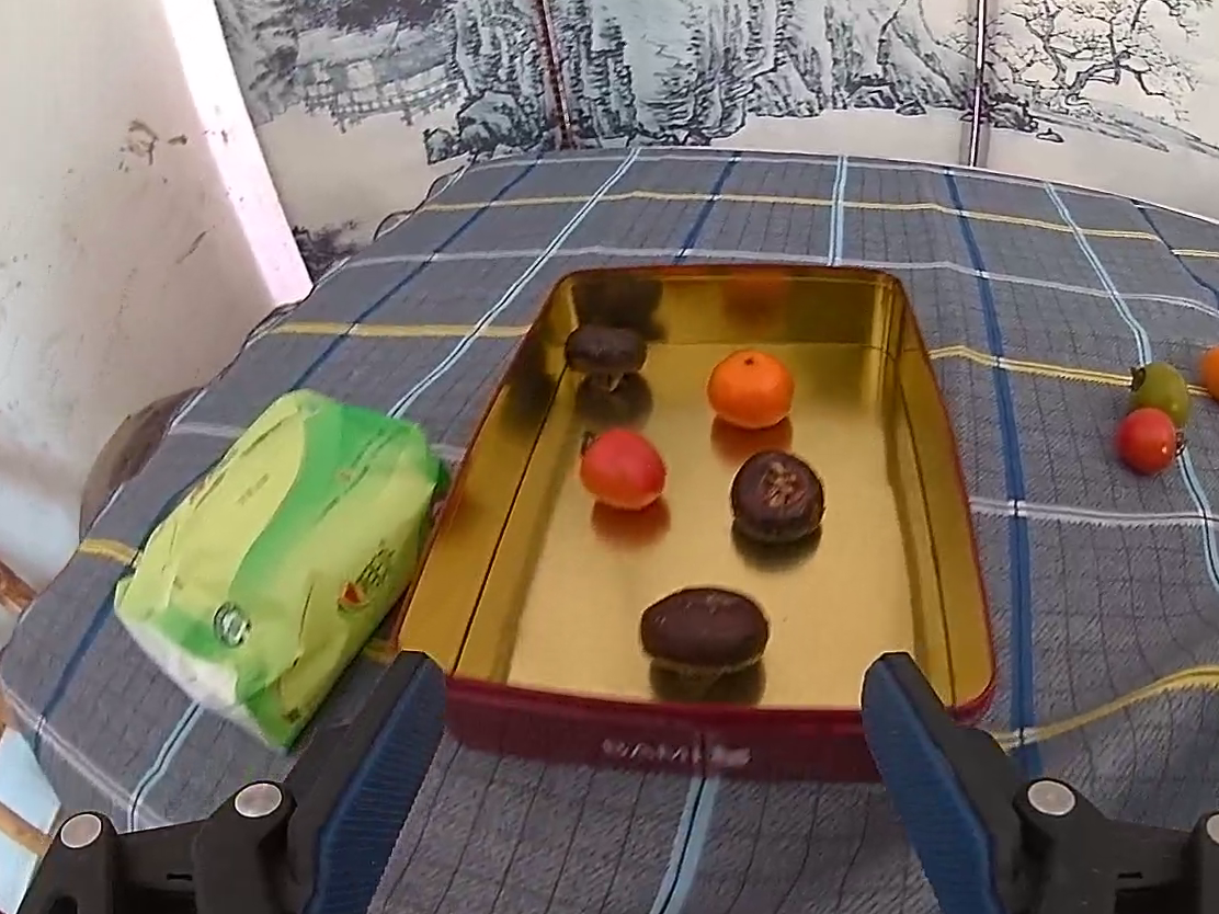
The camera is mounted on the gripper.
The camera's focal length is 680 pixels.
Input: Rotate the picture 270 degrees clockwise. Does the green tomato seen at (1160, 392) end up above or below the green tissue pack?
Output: Above.
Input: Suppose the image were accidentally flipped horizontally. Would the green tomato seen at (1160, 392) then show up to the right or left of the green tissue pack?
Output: Left.
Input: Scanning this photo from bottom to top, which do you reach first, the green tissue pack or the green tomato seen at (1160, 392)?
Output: The green tissue pack.
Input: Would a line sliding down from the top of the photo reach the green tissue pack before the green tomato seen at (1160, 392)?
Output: No.
